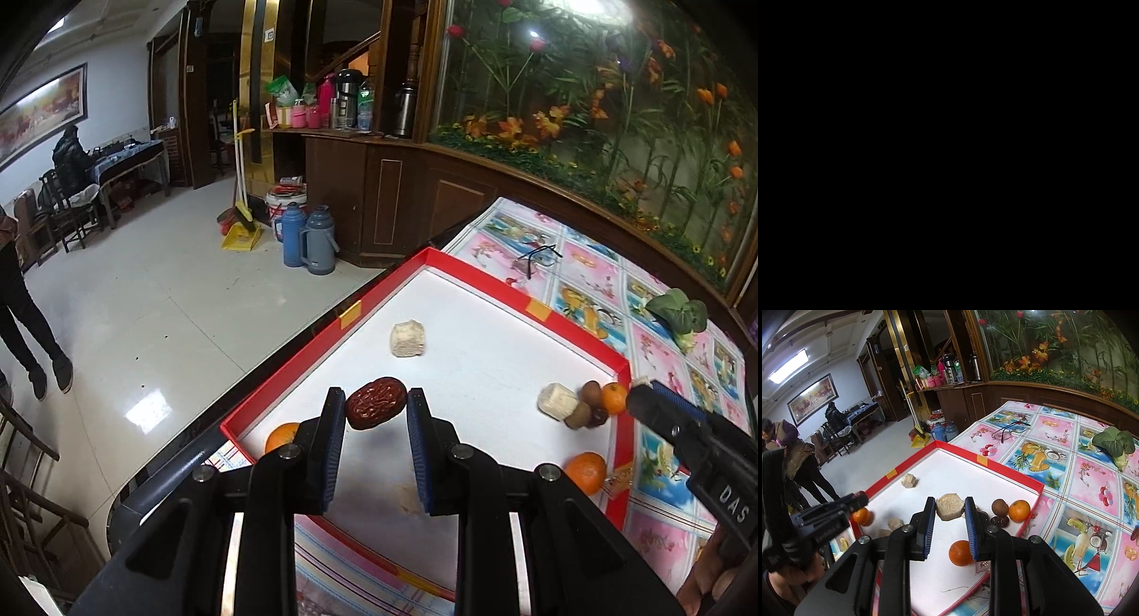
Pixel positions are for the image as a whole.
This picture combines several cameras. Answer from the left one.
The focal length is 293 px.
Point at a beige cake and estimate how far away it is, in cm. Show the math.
Pixel: (407, 337)
Endpoints: (407, 320), (407, 357)
Size in the image = 357 - 320 = 37 px
Physical size ~ 2.8 cm
Distance = focal length * physical size / size in the image = 293 * 2.8 / 37 = 22.2 cm
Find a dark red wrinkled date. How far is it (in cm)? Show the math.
Pixel: (376, 410)
Endpoints: (366, 384), (385, 422)
Size in the image = sqrt((385 - 366)**2 + (422 - 384)**2) = 42 px
Physical size ~ 1.7 cm
Distance = focal length * physical size / size in the image = 293 * 1.7 / 42 = 11.9 cm
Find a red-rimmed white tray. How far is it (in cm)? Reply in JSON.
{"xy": [476, 271], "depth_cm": 28.2}
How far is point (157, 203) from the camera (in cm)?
240.5
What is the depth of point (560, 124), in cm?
81.0
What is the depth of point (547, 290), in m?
0.340
